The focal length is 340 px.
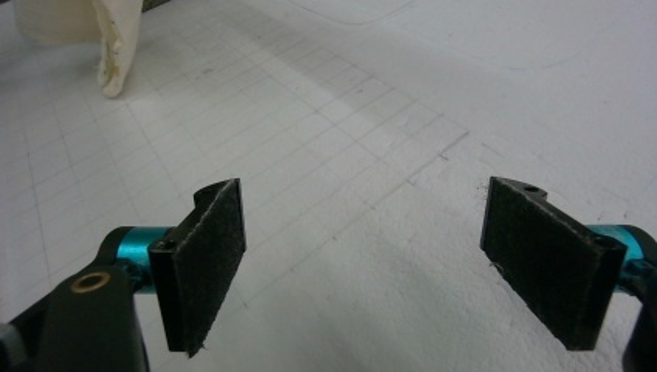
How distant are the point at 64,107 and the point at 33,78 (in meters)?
0.08

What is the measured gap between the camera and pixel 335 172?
178mm

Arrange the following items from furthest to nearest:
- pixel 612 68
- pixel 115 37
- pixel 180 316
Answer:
pixel 115 37 → pixel 612 68 → pixel 180 316

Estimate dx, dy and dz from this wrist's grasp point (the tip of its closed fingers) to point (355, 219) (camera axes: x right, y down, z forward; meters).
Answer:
(0.004, 0.009, 0.046)

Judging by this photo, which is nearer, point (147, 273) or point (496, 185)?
point (147, 273)

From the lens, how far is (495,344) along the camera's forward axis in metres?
0.12

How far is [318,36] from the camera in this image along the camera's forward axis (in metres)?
0.27

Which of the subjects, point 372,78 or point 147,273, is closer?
point 147,273

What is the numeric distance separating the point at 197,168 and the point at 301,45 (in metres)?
0.13

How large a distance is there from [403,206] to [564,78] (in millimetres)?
133

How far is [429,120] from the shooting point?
19.2cm

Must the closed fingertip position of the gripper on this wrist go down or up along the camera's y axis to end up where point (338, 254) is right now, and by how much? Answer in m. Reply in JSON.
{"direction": "down", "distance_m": 0.024}

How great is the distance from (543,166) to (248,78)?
19.7cm

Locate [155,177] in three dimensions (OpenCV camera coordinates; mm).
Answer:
(-101, -5, 197)

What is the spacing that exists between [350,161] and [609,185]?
11.8cm

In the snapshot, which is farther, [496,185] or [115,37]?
[115,37]

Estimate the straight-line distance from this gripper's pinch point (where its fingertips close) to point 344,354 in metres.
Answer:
0.06

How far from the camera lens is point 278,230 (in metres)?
0.16

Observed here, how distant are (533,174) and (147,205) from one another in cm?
19.9

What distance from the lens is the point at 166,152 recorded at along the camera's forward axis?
0.690ft

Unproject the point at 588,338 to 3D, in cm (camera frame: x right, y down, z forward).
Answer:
(5.3, 3.1, 6.8)

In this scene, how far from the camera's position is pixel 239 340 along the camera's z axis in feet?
0.43

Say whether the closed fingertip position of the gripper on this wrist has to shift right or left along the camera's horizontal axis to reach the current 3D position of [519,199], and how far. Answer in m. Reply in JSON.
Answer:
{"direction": "right", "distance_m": 0.039}

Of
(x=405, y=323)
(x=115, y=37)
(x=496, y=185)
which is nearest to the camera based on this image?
(x=496, y=185)

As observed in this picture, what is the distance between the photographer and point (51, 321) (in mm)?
50

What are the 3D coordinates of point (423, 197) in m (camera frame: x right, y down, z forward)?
(0.045, 0.006, 0.160)

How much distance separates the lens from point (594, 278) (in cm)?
6.4
